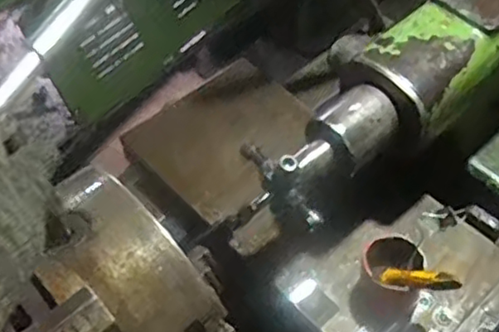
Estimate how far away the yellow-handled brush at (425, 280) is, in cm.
56.4
